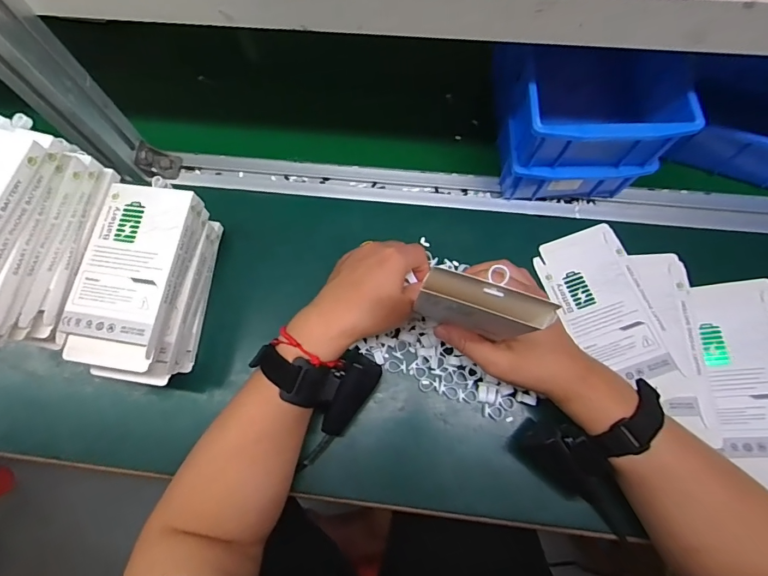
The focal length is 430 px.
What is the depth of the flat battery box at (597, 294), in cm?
41.8
